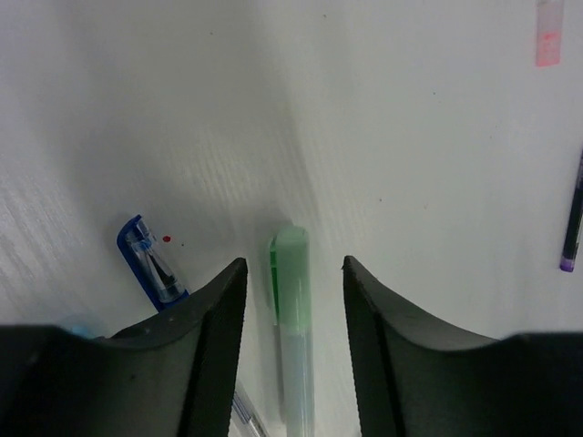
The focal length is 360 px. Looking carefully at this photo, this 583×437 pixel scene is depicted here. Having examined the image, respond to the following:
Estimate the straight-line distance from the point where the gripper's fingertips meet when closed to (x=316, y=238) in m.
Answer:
0.034

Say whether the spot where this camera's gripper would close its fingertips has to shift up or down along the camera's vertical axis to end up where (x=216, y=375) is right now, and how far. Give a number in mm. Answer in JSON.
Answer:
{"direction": "down", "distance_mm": 22}

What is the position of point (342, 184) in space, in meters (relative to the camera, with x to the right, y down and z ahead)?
(0.023, -0.018, 0.181)

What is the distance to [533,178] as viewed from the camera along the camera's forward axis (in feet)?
0.894

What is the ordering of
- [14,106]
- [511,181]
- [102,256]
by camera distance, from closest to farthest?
1. [14,106]
2. [102,256]
3. [511,181]

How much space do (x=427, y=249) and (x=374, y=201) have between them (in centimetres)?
5.9

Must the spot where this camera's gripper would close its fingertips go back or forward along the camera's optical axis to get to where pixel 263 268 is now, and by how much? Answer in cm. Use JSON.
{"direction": "forward", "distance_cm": 1.8}

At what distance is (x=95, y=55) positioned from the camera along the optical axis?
0.387 ft

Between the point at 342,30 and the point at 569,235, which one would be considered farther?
the point at 569,235

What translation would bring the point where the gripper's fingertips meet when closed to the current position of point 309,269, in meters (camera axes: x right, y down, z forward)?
(0.008, 0.006, 0.028)

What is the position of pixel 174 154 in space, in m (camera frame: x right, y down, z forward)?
(-0.047, -0.025, 0.137)

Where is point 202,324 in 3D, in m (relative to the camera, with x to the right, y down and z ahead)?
(-0.022, 0.024, 0.082)

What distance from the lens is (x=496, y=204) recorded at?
0.835 feet

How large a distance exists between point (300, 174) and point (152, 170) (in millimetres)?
65

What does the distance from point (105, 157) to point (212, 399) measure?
0.089 m

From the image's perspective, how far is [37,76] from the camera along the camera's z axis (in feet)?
0.365

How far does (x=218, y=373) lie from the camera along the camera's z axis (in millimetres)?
95

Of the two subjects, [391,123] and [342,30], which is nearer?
[342,30]

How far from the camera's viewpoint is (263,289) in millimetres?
170

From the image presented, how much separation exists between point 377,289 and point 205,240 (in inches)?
3.06

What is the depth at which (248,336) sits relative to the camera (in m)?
0.171

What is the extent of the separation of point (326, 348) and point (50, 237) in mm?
143

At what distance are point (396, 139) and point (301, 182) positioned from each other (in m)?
0.063

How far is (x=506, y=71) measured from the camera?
22.9 cm

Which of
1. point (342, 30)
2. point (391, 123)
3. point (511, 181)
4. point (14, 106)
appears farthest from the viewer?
point (511, 181)

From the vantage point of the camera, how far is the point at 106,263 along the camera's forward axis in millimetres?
132

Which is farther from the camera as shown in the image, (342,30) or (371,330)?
(342,30)
